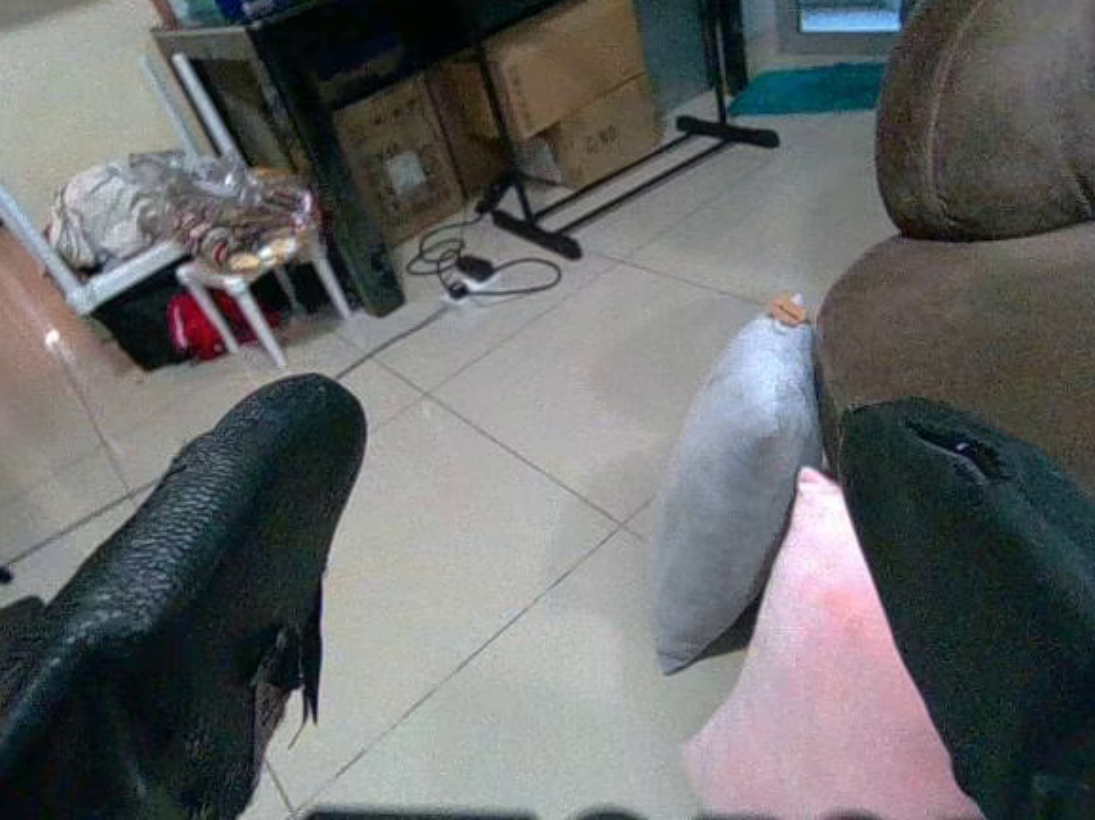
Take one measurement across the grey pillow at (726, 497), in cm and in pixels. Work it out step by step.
True size: about 42.5 cm
Edges: (657, 648), (806, 325)
Apparent size = sqrt((806 - 657)^2 + (648 - 325)^2) = 356 px
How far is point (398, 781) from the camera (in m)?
0.909
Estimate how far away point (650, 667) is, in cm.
94.2
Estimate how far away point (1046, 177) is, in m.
0.773
